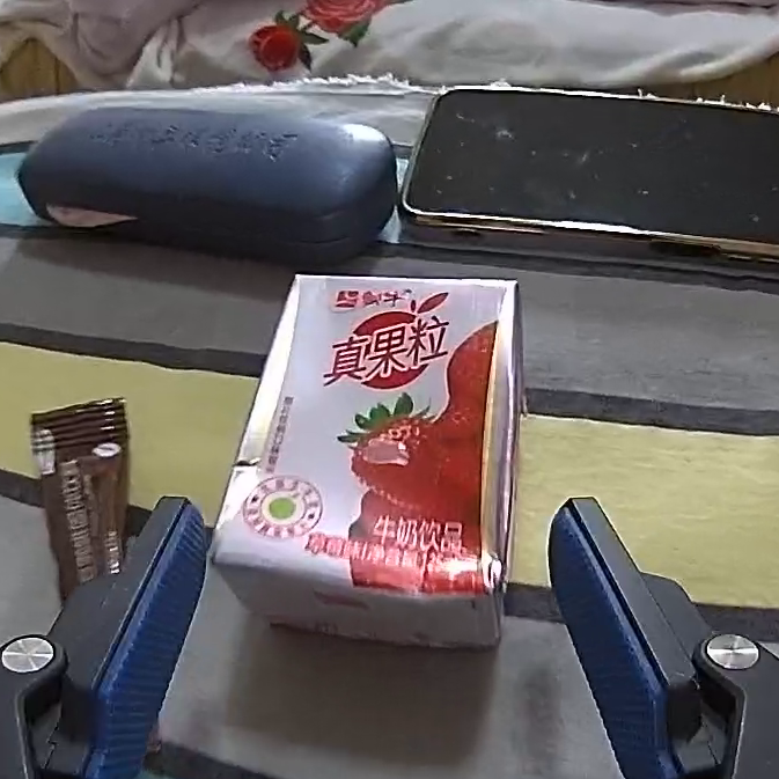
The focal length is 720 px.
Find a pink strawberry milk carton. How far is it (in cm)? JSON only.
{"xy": [365, 512], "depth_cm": 12.4}
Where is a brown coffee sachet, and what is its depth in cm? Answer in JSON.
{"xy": [82, 445], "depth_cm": 17.1}
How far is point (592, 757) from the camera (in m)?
0.114
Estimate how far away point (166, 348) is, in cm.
20.3
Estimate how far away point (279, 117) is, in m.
0.229
